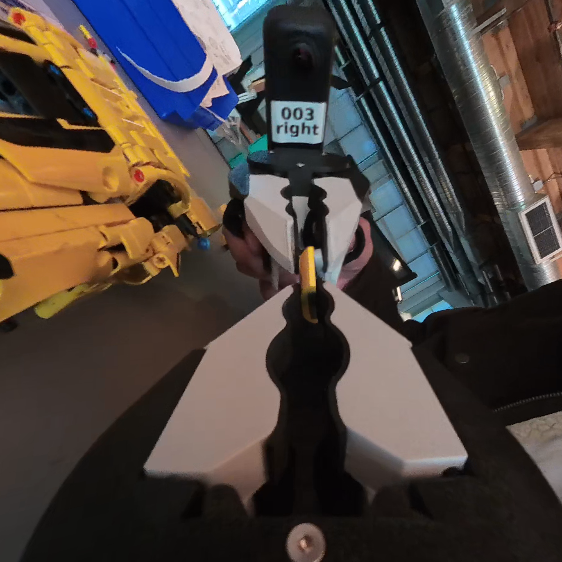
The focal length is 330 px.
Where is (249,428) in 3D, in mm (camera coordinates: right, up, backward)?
(-6, -33, -70)

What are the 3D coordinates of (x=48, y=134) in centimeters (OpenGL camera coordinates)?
(-7.3, 4.5, -12.0)

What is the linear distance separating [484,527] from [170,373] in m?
0.076

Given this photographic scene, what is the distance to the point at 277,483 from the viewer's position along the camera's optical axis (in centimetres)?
19.1

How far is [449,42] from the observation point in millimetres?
3158

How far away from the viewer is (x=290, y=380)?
0.298 metres

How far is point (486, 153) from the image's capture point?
349.2 cm

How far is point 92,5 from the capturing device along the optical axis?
470mm

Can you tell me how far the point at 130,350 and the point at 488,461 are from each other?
0.167 m

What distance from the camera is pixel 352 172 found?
237mm

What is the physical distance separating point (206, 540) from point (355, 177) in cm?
21.8

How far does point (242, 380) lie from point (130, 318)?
0.434 ft

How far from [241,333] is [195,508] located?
51 mm

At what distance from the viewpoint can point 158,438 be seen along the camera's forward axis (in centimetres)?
6.9

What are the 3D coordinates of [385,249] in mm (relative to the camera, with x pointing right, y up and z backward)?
(495, 134, -1519)

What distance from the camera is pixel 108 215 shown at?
0.475 feet

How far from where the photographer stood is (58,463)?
0.115m
